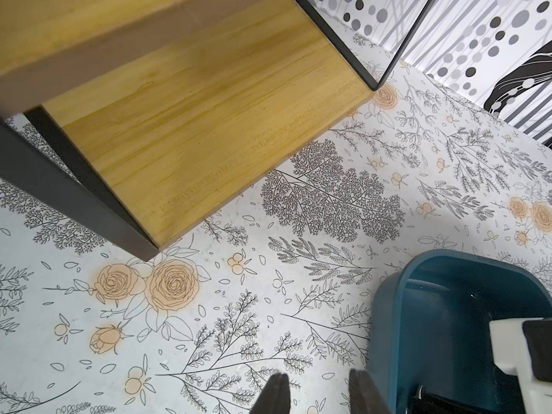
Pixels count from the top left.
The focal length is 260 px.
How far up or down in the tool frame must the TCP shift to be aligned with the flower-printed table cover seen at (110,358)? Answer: down 7.4 centimeters
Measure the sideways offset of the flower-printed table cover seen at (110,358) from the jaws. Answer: left 14.9 centimeters
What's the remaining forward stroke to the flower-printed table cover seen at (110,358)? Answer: 7.0 centimeters
